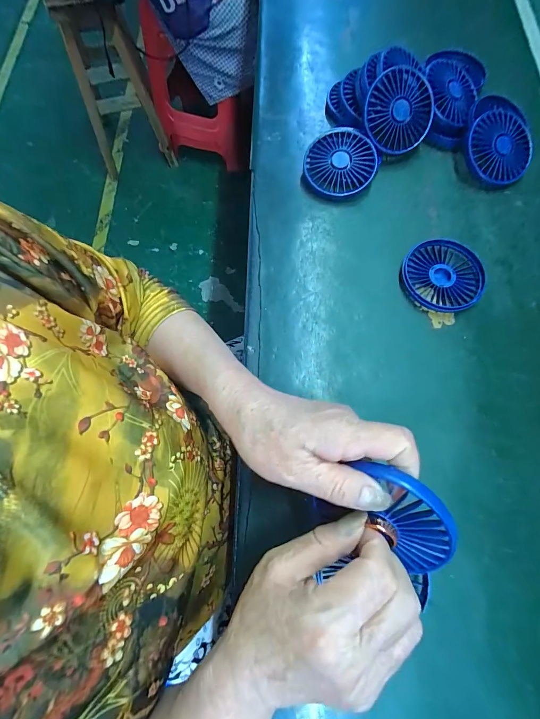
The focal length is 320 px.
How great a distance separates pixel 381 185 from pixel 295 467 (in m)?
0.390

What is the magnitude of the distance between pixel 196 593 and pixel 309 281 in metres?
0.330

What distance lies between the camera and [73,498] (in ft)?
0.538

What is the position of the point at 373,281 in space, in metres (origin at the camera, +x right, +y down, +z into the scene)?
(0.119, -0.090, 0.366)

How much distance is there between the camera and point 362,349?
340 mm

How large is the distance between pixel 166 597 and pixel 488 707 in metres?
0.266

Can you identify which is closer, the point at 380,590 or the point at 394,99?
the point at 380,590

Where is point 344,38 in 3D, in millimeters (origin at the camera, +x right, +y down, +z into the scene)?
(123, -531, 529)

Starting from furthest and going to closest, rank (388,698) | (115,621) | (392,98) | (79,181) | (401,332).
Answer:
(79,181) → (392,98) → (401,332) → (388,698) → (115,621)

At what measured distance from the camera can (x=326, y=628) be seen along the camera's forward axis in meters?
0.154

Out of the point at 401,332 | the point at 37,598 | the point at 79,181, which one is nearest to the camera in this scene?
the point at 37,598

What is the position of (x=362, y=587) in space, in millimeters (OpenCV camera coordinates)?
(47, 116, 162)

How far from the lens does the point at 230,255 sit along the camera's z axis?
1191mm

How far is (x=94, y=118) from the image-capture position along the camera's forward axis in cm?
96.2

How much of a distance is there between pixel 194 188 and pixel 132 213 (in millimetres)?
286

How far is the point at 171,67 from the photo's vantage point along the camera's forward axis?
1019 millimetres

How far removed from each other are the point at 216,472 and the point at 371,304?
247 mm

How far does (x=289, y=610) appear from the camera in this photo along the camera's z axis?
0.166 metres

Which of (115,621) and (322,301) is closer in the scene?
(115,621)

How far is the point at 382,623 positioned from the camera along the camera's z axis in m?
0.160

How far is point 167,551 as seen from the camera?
0.706 ft

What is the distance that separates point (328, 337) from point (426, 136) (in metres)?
0.311

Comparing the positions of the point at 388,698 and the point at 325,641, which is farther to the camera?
the point at 388,698
